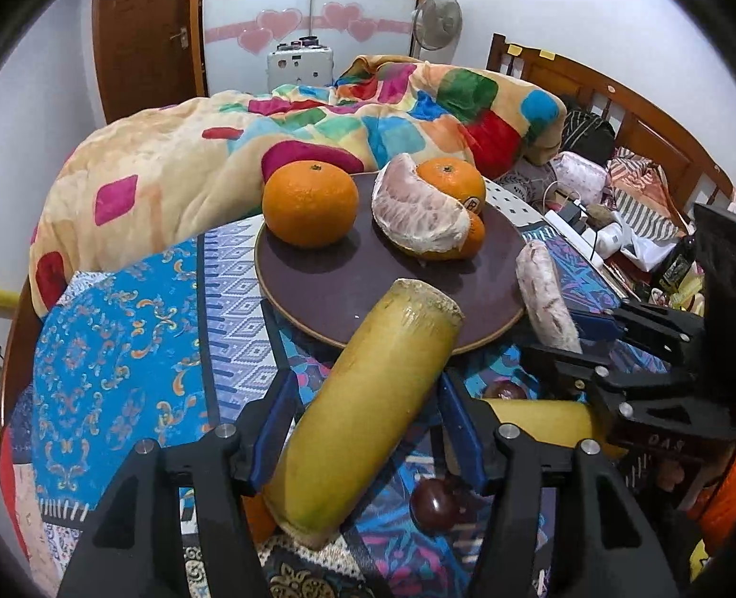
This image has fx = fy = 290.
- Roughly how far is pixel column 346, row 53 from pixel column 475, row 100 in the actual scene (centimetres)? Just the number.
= 155.8
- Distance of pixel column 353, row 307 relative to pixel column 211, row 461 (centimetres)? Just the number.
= 12.3
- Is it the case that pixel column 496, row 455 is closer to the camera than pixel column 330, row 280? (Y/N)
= Y
